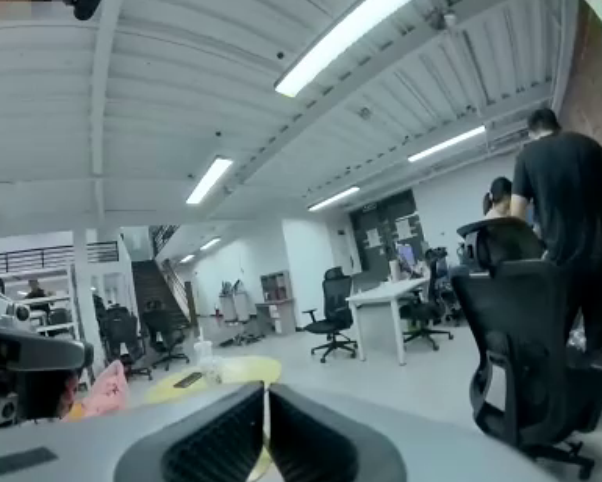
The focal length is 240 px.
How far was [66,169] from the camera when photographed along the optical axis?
74.94 inches

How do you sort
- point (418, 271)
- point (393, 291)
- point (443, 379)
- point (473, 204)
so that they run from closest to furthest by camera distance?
point (443, 379), point (393, 291), point (418, 271), point (473, 204)

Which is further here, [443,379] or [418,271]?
[418,271]

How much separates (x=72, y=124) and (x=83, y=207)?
191.2 centimetres

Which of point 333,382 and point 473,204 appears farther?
point 473,204

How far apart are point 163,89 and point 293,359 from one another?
3.256m

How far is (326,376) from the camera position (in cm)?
218.7

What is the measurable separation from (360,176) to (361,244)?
1621mm

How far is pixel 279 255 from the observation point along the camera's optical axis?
4491 millimetres

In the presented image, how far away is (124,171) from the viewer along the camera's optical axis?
2.432 metres

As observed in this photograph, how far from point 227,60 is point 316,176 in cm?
269.1

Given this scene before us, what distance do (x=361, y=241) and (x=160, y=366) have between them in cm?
457.9

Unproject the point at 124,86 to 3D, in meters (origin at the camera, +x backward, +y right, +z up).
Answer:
(-1.426, -1.334, 1.281)

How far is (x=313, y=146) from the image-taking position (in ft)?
10.456

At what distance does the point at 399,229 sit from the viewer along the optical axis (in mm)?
4711

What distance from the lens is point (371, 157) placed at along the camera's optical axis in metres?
3.828

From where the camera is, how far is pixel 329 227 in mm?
4960

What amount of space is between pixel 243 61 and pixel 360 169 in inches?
113.27

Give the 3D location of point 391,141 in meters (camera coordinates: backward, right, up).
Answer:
(-3.441, 1.371, 1.502)

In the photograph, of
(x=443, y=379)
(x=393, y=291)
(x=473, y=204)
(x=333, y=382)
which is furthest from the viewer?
(x=473, y=204)

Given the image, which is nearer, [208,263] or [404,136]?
[404,136]

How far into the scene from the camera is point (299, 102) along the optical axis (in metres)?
2.299

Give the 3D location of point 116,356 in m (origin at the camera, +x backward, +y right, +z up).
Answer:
(-2.366, -2.466, -1.502)
